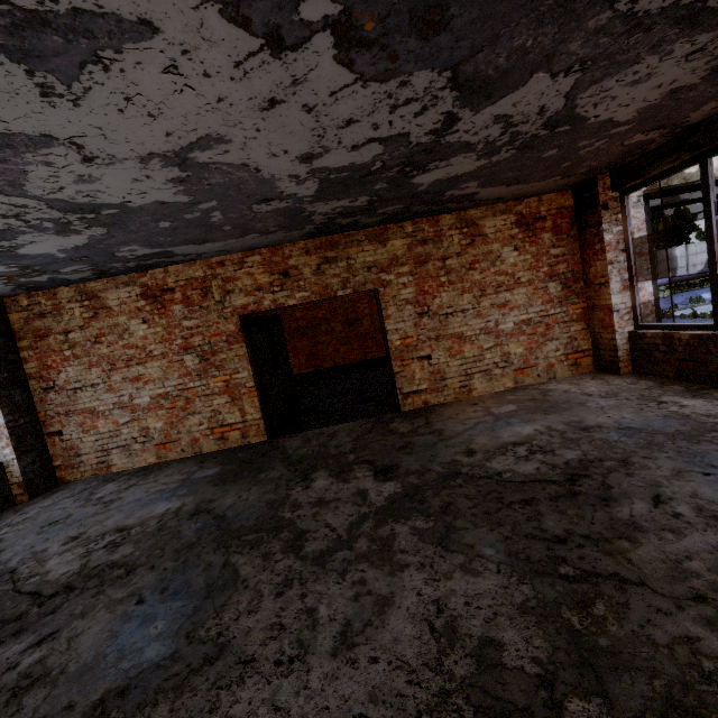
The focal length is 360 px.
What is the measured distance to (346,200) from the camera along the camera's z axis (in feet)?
14.5

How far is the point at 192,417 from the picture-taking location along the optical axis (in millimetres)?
6168

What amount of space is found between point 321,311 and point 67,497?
1084 centimetres

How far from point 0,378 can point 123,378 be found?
5.33 feet

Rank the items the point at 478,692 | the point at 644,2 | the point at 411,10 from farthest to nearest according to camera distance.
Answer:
the point at 644,2 → the point at 411,10 → the point at 478,692

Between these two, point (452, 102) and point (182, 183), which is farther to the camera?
point (182, 183)

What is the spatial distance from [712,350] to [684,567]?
152 inches

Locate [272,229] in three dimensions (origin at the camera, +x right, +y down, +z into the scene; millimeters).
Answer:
(-1215, -1810, 5016)

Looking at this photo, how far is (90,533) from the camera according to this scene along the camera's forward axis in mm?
4000

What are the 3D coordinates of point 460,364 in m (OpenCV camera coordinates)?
(1.80, 0.09, 6.36)

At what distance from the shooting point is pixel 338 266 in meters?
6.07

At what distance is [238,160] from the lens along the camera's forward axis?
295 centimetres

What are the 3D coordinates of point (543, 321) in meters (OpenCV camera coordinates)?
(3.27, -0.67, 6.37)

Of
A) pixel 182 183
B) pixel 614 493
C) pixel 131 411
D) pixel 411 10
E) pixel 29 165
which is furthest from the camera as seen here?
pixel 131 411

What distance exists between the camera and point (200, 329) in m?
6.03

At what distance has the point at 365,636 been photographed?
201 centimetres

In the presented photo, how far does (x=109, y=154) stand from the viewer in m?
2.50

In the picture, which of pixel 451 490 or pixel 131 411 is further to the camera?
pixel 131 411

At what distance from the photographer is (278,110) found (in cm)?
239

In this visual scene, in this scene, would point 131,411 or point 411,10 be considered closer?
point 411,10

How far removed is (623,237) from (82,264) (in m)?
8.01

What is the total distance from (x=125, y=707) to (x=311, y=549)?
1359mm

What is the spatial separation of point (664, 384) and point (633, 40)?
175 inches
